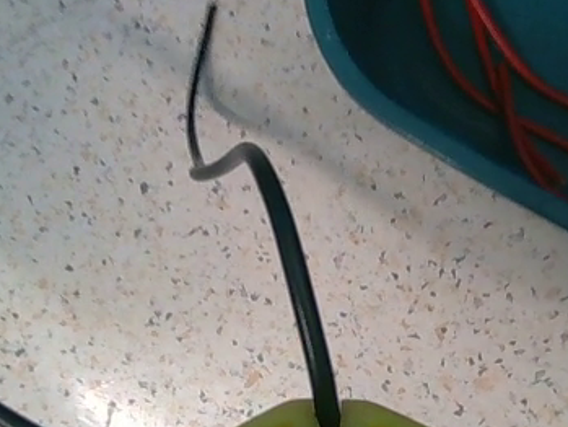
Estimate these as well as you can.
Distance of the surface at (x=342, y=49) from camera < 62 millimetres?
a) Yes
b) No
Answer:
b
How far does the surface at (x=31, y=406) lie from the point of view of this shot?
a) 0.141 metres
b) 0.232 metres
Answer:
b
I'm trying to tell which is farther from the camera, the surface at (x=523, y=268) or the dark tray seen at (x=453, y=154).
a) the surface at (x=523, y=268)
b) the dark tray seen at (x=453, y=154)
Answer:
a
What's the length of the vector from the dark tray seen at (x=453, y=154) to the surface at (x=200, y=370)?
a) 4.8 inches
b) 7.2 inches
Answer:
a
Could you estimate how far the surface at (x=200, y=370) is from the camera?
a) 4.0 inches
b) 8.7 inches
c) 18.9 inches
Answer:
b
